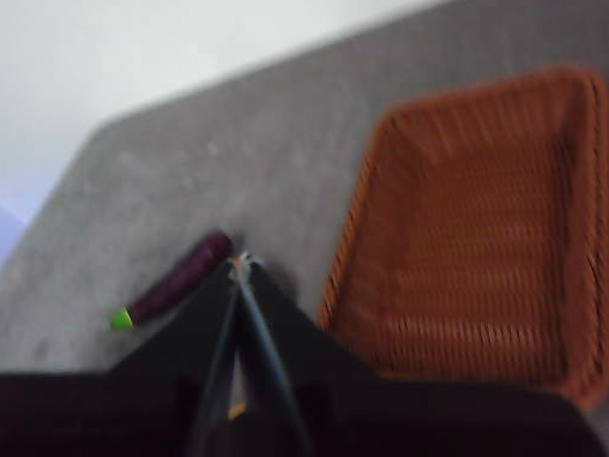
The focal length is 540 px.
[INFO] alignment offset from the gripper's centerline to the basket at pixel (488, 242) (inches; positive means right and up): 8, -5
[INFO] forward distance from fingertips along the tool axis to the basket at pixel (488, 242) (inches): 10
